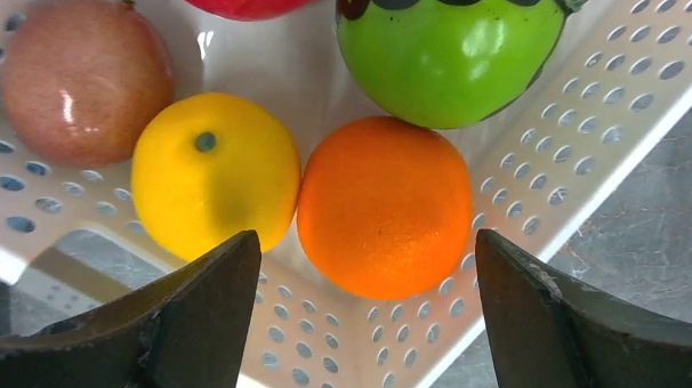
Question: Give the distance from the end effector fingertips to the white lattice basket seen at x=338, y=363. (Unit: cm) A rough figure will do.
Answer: 9

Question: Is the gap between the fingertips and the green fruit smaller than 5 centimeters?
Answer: No.

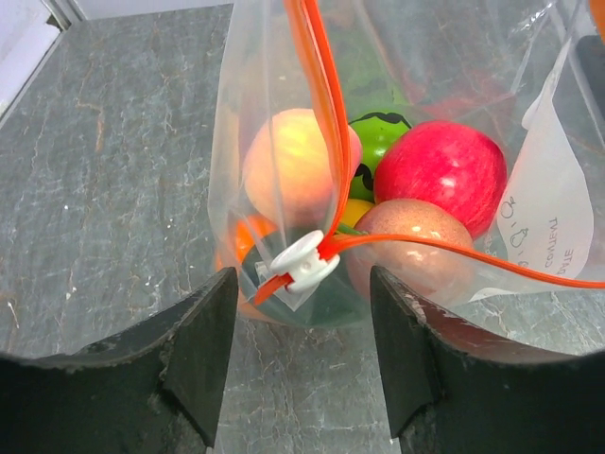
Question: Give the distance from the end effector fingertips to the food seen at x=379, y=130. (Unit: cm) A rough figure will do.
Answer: 16

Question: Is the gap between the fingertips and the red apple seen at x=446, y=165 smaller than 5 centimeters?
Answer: No.

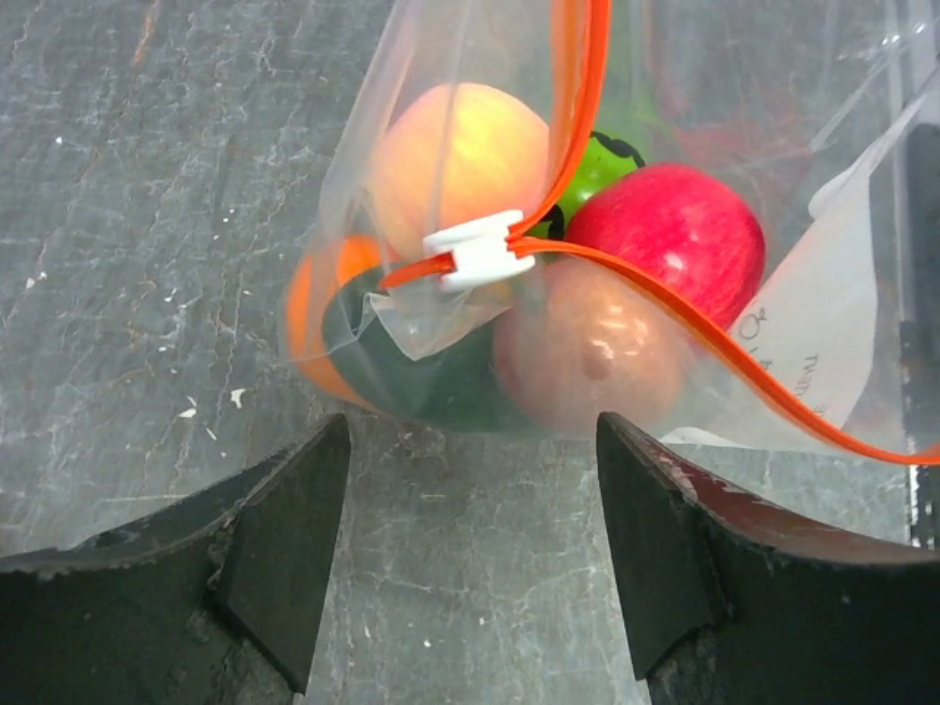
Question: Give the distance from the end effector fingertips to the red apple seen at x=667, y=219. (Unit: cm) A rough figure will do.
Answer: 12

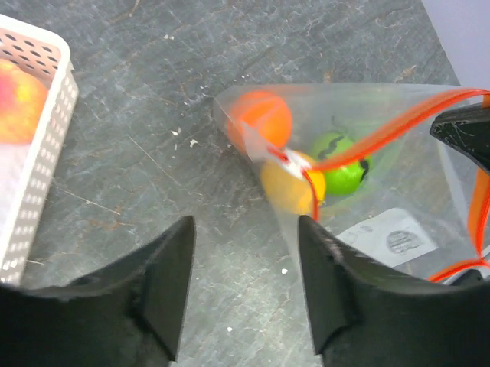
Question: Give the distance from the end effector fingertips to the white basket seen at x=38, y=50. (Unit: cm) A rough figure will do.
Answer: 27

